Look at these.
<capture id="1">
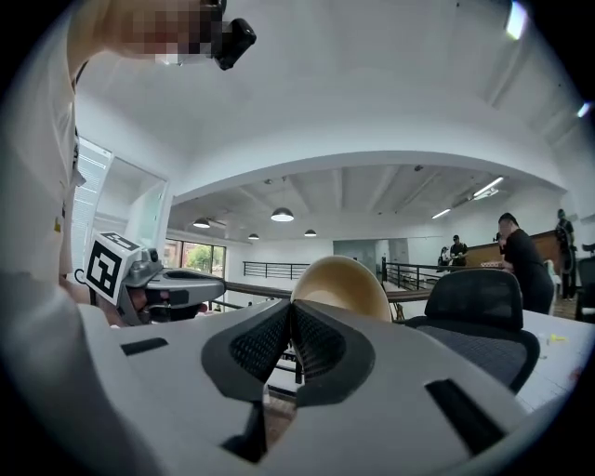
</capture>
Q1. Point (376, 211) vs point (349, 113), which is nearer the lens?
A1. point (349, 113)

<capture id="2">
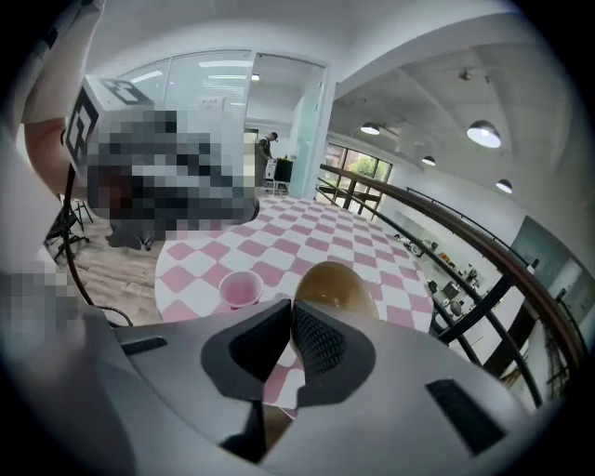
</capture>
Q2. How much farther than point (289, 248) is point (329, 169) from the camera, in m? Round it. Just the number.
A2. 1.4

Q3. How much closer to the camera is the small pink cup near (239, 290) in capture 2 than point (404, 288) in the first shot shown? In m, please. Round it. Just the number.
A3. 4.0

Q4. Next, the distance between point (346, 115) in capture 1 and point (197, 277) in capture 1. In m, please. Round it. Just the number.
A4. 1.8

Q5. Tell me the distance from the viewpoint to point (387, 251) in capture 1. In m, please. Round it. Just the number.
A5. 6.7

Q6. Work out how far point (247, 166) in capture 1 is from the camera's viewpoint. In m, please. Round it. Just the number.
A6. 1.4

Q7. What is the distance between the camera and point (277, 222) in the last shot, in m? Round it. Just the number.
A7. 0.6

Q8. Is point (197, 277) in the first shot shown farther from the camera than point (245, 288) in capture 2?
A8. no

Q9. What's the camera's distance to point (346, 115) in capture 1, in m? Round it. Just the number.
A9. 1.2

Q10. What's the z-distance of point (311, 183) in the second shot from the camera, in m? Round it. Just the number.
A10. 2.1

